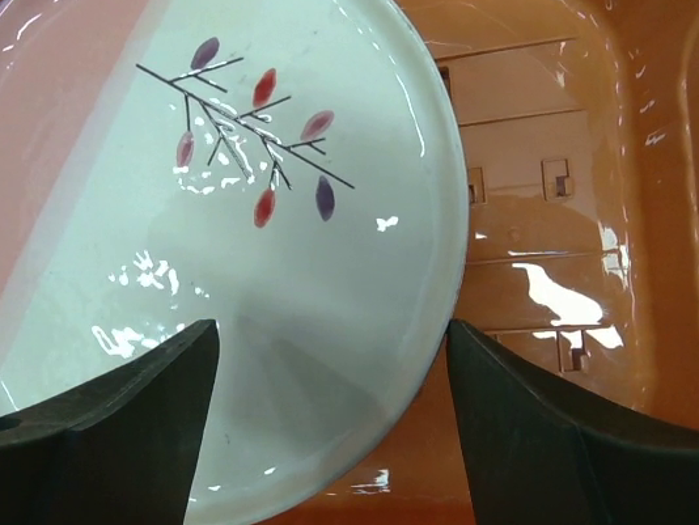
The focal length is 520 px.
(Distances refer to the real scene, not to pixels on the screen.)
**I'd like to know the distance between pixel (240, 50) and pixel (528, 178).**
0.14 m

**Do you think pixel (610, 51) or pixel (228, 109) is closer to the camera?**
Pixel (228, 109)

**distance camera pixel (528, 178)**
0.23 m

